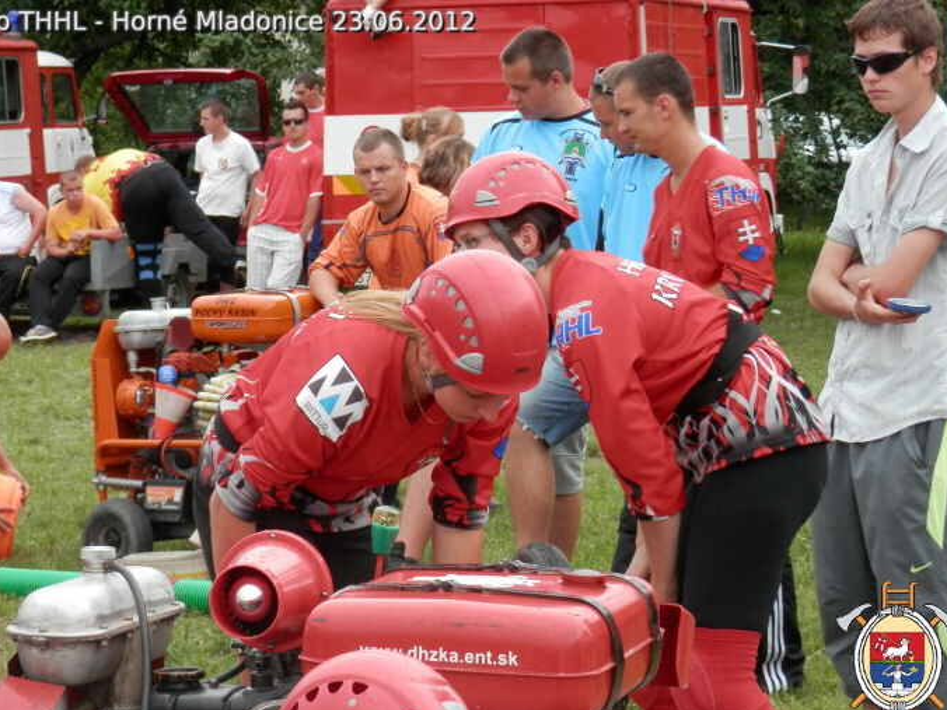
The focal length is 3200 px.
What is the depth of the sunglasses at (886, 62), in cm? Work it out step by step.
Opposite edges: (851, 56), (922, 50)
Physical size across the view: about 15.8 cm
Size in the image = sqrt((922 - 851)^2 + (56 - 50)^2) = 71 px
Distance from the camera = focal length * physical size / size in the image = 3200 * 15.8 / 71 = 712.1 cm
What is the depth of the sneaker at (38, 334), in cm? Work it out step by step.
Opposite edges: (19, 338), (57, 336)
Physical size across the view: about 24.7 cm
Size in the image = sqrt((57 - 19)^2 + (338 - 336)^2) = 38 px
Distance from the camera = focal length * physical size / size in the image = 3200 * 24.7 / 38 = 2080.0 cm
